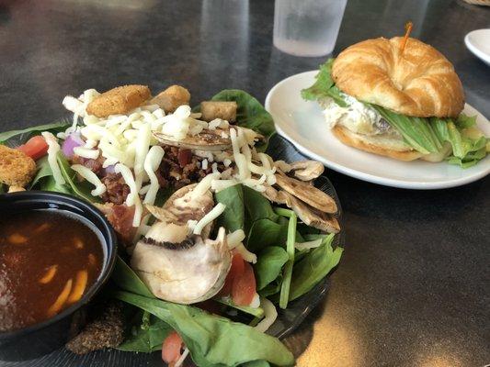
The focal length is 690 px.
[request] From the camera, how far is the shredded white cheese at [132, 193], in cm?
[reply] 38.4 centimetres
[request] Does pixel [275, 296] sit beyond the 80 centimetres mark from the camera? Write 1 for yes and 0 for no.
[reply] 0
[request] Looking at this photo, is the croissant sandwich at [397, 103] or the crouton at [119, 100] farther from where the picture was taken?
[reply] the croissant sandwich
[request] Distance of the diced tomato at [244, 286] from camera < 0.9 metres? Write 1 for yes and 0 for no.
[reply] 1
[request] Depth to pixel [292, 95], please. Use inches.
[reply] 23.1 inches
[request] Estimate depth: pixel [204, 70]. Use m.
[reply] 0.659 metres
